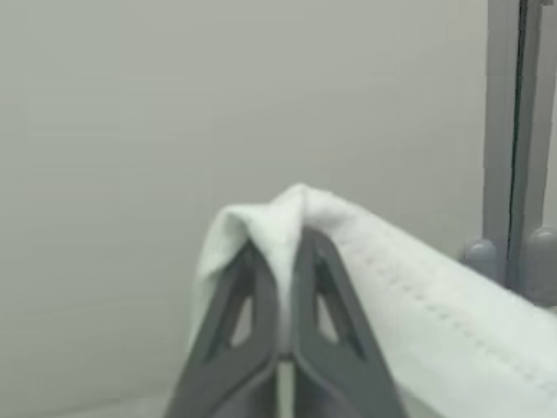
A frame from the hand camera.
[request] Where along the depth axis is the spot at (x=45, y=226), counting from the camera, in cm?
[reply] 63.0 cm
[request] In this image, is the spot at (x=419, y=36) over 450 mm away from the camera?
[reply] yep
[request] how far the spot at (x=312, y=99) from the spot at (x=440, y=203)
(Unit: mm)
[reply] 169 mm
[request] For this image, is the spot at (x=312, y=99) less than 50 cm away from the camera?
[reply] nope
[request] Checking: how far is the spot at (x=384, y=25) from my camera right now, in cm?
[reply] 58.0 cm
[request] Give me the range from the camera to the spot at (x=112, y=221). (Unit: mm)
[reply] 636 mm
